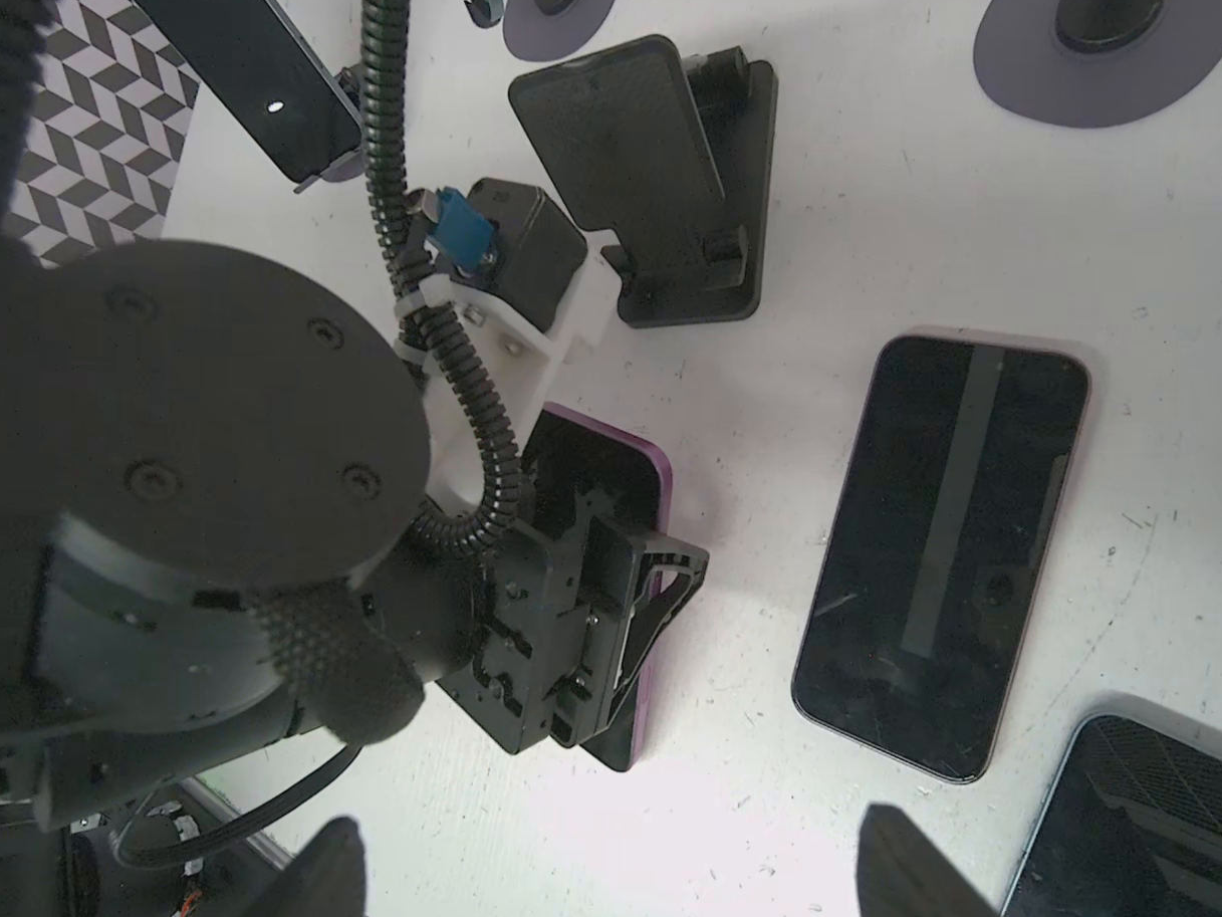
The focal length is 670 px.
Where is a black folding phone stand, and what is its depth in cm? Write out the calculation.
Location: (652, 133)
Edge pixels: (628, 42), (713, 321)
Span in pixels = √((713 - 628)² + (321 - 42)²) = 292 px
True span ≈ 11.5 cm
Depth = focal length × true span / span in pixels = 670 × 11.5 / 292 = 26.4 cm
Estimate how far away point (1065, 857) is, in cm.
21.7
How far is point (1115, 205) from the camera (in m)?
0.241
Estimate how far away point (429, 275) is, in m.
0.175
